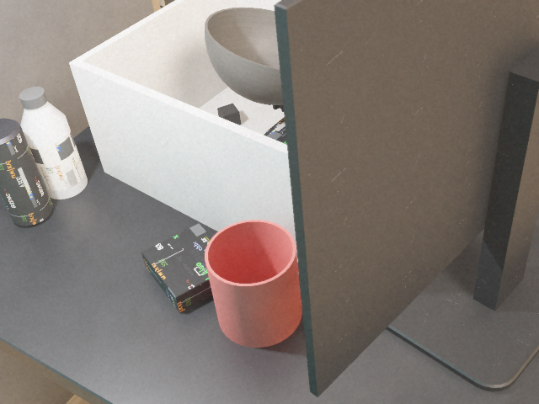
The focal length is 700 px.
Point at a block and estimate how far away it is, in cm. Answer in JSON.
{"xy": [230, 114], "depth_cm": 97.3}
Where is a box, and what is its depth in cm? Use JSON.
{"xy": [181, 267], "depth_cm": 76.2}
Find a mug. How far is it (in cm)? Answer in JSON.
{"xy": [252, 263], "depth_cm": 74.8}
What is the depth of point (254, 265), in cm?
75.1
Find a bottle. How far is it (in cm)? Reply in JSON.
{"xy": [51, 145], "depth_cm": 85.4}
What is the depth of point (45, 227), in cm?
87.1
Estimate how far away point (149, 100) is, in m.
0.765
